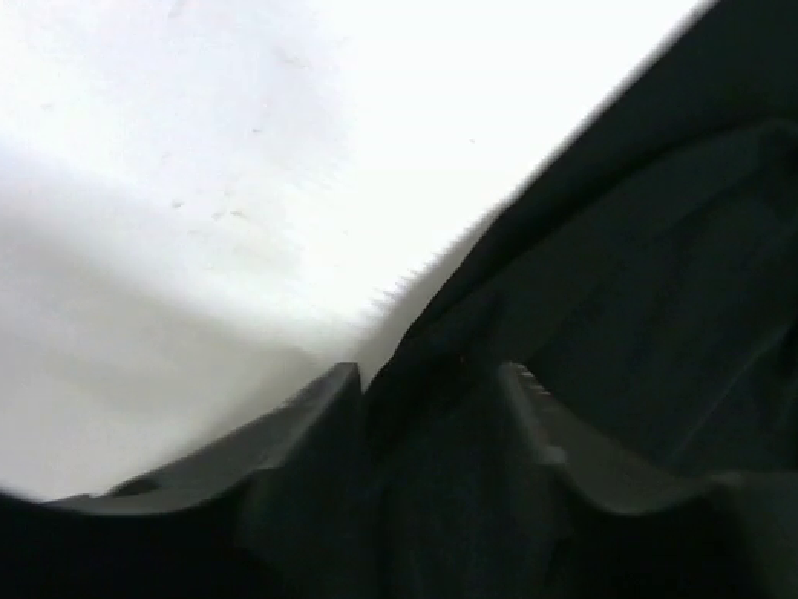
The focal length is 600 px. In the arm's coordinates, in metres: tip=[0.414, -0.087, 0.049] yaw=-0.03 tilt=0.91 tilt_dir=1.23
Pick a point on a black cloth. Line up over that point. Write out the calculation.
Black cloth: at (717, 276)
Going straight down, the gripper lands at: (389, 364)
Offset right in the image ≈ 0.122 m
Offset up in the image ≈ 0.028 m
Image right, in the arm's axes = (cos(yaw), sin(yaw)) = (cos(-0.03), sin(-0.03)) = (1.000, -0.030)
Image up, in the arm's axes = (-sin(yaw), cos(yaw)) = (0.030, 1.000)
Move = offset right × image right + offset up × image up = 0.122 × (1.000, -0.030) + 0.028 × (0.030, 1.000) = (0.123, 0.024) m
Target = tip + move = (0.414, -0.087) + (0.123, 0.024) = (0.537, -0.063) m
Distance to move = √(0.123² + 0.024²) = 0.125 m
Lined up before moving (within 0.02 m)? 0.125 ≥ 0.02, so no
